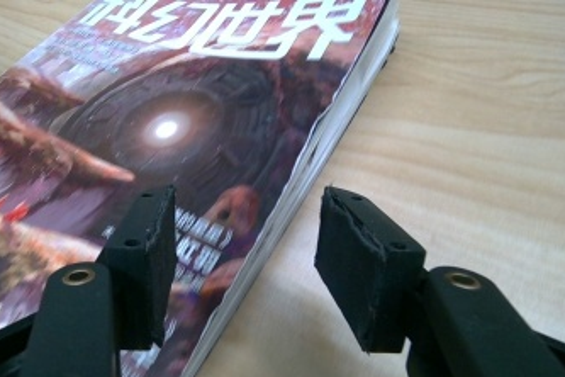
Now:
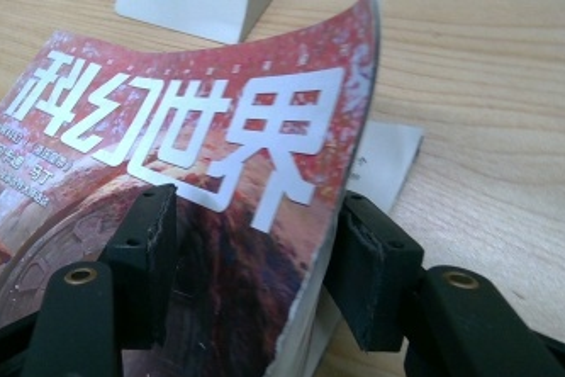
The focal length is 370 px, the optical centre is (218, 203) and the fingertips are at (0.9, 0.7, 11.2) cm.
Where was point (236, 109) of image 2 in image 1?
[289, 12]
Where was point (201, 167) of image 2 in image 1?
[259, 41]
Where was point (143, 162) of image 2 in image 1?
[204, 45]
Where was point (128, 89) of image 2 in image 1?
[186, 9]
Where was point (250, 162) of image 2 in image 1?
[303, 33]
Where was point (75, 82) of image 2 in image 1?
[140, 5]
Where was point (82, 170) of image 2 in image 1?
[148, 52]
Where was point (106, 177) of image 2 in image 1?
[170, 55]
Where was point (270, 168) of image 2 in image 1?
[320, 33]
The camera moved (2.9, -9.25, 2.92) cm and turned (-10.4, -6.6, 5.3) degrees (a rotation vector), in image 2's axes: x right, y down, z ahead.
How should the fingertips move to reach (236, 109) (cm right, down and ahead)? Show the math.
Same point in image 1: (289, 12)
Lens distortion: small
Without the rotation = (289, 12) rotated by (10.4, 6.6, -5.3) degrees = (322, -100)
Disparity in y = -100 - 109 = -209 px
Pixels from centre = -100 - 203 = -303 px
Depth = (focal length * move down - pixels from centre * move ahead) / disparity = (370 * (-9.25) - (-303) * 2.92) / (-209) = (-3422.5 - (-884.76)) / (-209) = -2537.74 / (-209) = 12.1 cm
Right of the camera = (x - centre x) * depth / focal length = (236 - 218) * 12.1 / 370 = 0.6 cm
Down from the camera = (y - centre y) * depth / focal length = (109 - 203) * 12.1 / 370 = -3.1 cm
From the fingertips = (right, down, depth) - fingertips = (0.6, -3.1, 12.1) - (0.9, 0.7, 11.2) = (-0.3, -3.8, 0.9) cm
If I closed now, would that point be between the fingertips? no
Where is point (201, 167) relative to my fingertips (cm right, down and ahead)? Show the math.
Same point in image 1: (259, 41)
Lens distortion: small
Without the rotation = (259, 41) rotated by (10.4, 6.6, -5.3) degrees = (289, -57)
Disparity in y = -57 - 167 = -224 px
Pixels from centre = -57 - 203 = -260 px
Depth = (focal length * move down - pixels from centre * move ahead) / disparity = (370 * (-9.25) - (-260) * 2.92) / (-224) = (-3422.5 - (-759.2)) / (-224) = -2663.3 / (-224) = 11.9 cm
Right of the camera = (x - centre x) * depth / focal length = (201 - 218) * 11.9 / 370 = -0.5 cm
Down from the camera = (y - centre y) * depth / focal length = (167 - 203) * 11.9 / 370 = -1.2 cm
From the fingertips = (right, down, depth) - fingertips = (-0.5, -1.2, 11.9) - (0.9, 0.7, 11.2) = (-1.4, -1.9, 0.7) cm
If I closed now, would that point be between the fingertips? maybe
